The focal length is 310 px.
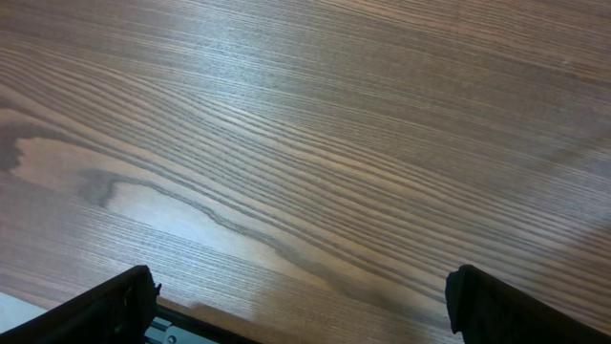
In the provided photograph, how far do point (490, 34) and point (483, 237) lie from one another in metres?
0.190

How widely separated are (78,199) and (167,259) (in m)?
0.123

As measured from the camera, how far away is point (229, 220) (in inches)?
12.83

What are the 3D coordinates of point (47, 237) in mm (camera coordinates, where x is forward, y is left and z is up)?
(354, 300, -74)

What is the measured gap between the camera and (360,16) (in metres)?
0.296

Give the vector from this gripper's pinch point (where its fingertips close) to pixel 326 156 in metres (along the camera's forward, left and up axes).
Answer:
(0.214, -0.021, 0.050)

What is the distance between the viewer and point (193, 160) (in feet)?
1.069

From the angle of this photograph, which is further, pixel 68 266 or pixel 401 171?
pixel 68 266

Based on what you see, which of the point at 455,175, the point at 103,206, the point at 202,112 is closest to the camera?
the point at 455,175

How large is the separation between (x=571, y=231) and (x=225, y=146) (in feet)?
1.125

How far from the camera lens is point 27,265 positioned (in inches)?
14.17

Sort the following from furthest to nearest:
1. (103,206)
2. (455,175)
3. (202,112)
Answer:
(103,206)
(202,112)
(455,175)

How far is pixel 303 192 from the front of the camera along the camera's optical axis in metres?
0.314

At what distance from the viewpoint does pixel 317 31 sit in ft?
0.988

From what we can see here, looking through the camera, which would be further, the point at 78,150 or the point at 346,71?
the point at 78,150

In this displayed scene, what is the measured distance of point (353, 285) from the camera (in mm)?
315

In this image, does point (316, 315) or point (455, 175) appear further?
point (316, 315)

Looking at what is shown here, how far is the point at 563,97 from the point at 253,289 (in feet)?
1.153

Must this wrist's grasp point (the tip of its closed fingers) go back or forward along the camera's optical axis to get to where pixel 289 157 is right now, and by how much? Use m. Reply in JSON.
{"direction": "forward", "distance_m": 0.218}

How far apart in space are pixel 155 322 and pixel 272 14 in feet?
1.114

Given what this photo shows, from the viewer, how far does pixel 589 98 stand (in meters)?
0.277

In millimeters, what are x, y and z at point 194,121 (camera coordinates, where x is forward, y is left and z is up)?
(323, 117, 53)

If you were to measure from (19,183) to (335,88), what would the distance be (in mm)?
375

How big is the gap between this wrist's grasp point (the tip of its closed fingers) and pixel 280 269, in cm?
23.9

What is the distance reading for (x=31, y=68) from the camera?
0.341 meters

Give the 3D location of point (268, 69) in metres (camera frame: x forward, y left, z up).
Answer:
(0.310, 0.038, 0.104)

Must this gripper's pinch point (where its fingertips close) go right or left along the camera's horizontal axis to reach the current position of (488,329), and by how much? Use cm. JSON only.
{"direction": "right", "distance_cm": 4.9}
